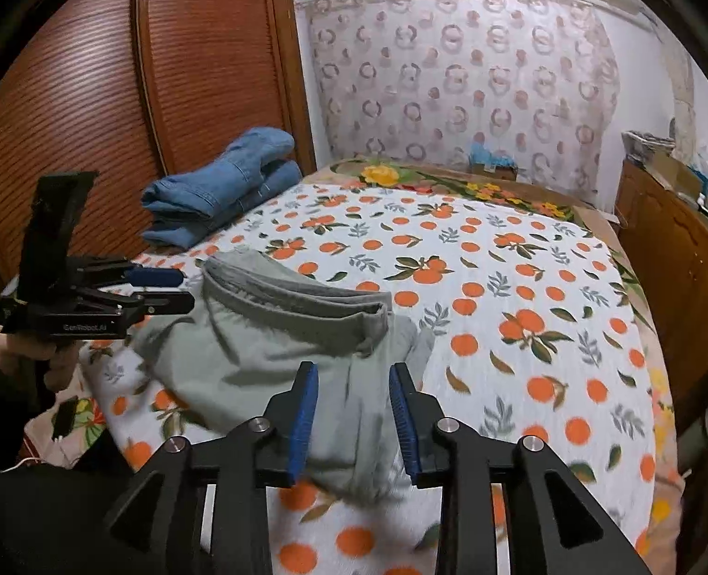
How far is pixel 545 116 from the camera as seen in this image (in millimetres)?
1396

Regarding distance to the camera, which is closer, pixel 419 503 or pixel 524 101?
pixel 419 503

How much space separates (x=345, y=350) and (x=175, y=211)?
1.256ft

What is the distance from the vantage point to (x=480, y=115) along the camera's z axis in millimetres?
1636

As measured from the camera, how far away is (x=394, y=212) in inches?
15.82

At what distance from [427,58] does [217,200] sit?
77.82 inches

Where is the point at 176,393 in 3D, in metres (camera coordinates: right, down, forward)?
(-0.135, 0.079, 0.183)

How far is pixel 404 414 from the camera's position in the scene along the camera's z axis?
8.7cm

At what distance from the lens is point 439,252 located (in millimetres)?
308

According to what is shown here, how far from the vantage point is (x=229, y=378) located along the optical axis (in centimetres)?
18.8

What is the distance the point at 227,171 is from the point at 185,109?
68.4cm

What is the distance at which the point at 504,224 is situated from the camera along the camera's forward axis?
1.144 ft

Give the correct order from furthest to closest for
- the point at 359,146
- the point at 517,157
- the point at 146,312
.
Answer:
the point at 359,146 → the point at 517,157 → the point at 146,312

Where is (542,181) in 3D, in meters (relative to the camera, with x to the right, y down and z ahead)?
(1.318, -0.760, 1.654)

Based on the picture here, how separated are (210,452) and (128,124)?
101.4 centimetres

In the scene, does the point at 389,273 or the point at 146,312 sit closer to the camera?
the point at 146,312

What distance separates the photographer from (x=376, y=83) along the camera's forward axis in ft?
5.878
